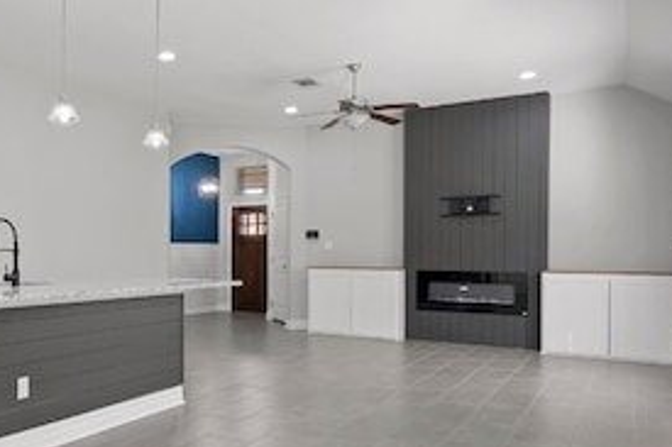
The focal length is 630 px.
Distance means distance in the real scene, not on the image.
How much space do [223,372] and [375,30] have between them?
3414mm

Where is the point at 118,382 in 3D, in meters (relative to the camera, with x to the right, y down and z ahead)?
(-1.46, 1.07, 3.99)

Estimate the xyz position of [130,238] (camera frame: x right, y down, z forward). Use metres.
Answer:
(-2.61, 0.18, 7.63)

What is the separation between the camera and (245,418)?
172 inches

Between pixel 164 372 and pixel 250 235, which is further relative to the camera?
pixel 250 235

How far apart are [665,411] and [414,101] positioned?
4.66 m

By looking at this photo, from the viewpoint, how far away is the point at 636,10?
5.76 metres

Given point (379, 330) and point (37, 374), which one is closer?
point (37, 374)

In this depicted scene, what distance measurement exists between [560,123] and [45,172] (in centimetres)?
617

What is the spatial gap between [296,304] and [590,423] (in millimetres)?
5569

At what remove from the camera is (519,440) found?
172 inches

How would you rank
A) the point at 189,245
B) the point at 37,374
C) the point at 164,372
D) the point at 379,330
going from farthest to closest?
the point at 189,245, the point at 379,330, the point at 164,372, the point at 37,374

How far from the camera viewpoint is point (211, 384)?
5.47 metres

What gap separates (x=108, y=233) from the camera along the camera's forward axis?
286 inches

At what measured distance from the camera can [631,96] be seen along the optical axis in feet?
28.4

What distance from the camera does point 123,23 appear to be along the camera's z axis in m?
5.18

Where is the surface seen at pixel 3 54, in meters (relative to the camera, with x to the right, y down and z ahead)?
(-3.24, -1.67, 5.68)

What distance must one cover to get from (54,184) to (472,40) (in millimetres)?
4355

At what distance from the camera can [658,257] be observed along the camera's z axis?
8519mm

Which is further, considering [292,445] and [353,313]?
[353,313]

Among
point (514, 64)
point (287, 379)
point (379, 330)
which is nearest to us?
point (287, 379)

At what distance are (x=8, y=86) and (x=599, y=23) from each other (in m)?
5.36

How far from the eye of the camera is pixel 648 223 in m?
8.53
